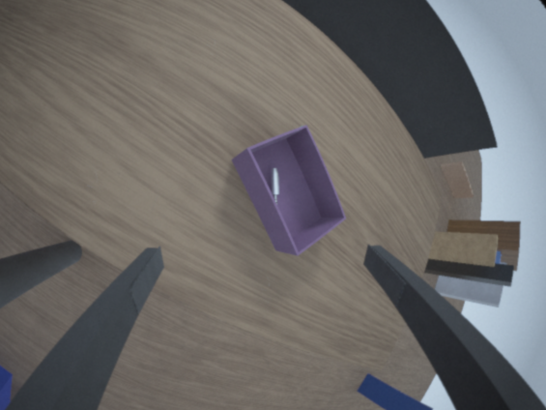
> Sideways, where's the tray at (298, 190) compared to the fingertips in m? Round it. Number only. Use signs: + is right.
0.06
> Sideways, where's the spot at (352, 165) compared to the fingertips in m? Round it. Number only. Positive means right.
0.16
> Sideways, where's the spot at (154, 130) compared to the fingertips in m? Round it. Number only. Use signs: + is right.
-0.11
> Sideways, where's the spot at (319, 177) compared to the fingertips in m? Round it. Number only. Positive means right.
0.08
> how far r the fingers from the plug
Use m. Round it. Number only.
0.18
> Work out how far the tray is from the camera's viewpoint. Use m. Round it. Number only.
0.29
